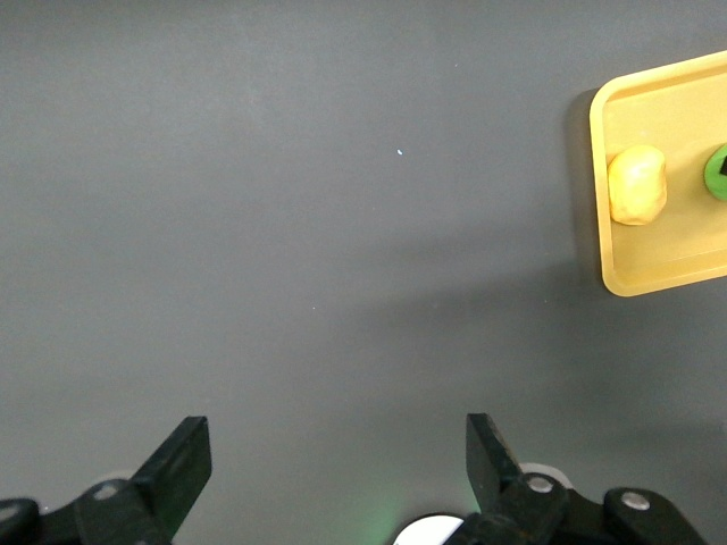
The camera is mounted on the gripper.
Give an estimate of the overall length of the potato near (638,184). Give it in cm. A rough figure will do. 9 centimetres
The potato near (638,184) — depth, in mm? 493 millimetres
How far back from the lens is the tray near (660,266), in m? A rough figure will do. 0.56 metres
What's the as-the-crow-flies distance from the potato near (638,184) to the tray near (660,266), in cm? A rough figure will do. 14 centimetres
